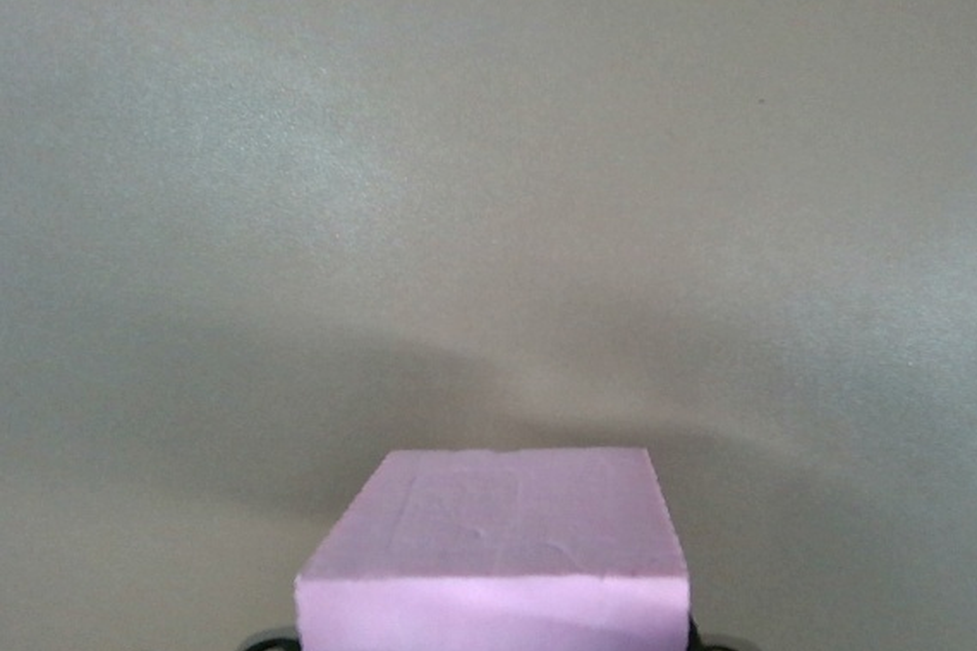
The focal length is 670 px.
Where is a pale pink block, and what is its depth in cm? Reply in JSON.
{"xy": [527, 569], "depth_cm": 11.0}
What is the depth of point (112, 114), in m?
0.219
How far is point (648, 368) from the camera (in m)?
0.234
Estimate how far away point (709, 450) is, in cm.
24.0
